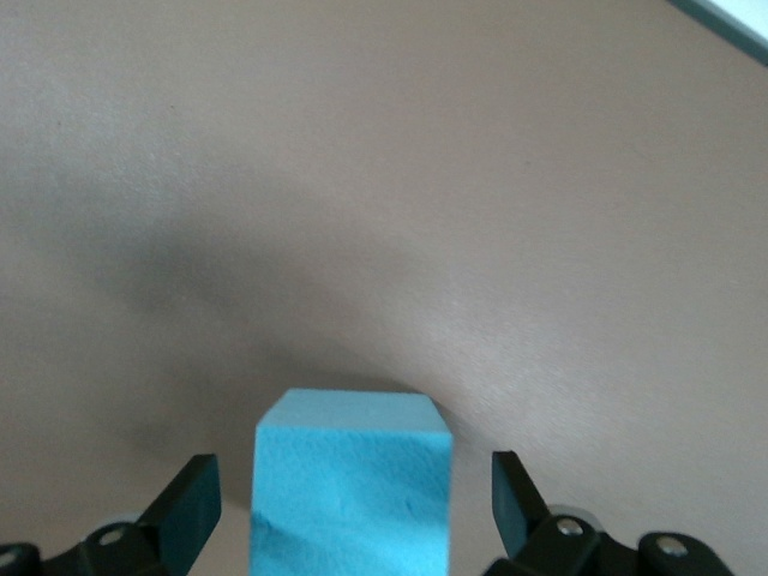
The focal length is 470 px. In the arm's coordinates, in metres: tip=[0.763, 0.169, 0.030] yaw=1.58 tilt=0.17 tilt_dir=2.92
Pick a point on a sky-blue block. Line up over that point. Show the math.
Sky-blue block: pixel (353, 471)
Going straight down, the gripper lands at: (355, 458)
Error right in the image ≈ 0.000 m
Error up in the image ≈ 0.005 m (as if seen from straight overhead; perspective puts the point's pixel below the landing spot)
Image right, in the arm's axes = (cos(yaw), sin(yaw)) = (cos(1.58), sin(1.58)) = (-0.009, 1.000)
Image up, in the arm's axes = (-sin(yaw), cos(yaw)) = (-1.000, -0.009)
Move = error right · image right + error up · image up = 0.000 · (-0.009, 1.000) + 0.005 · (-1.000, -0.009) = (-0.005, 0.000) m
New position = tip + move = (0.763, 0.169) + (-0.005, 0.000) = (0.758, 0.169) m
Distance to move = √((-0.005)² + 0.000²) = 0.005 m
Lined up before the move (within 0.02 m)? 0.005 < 0.02, so yes
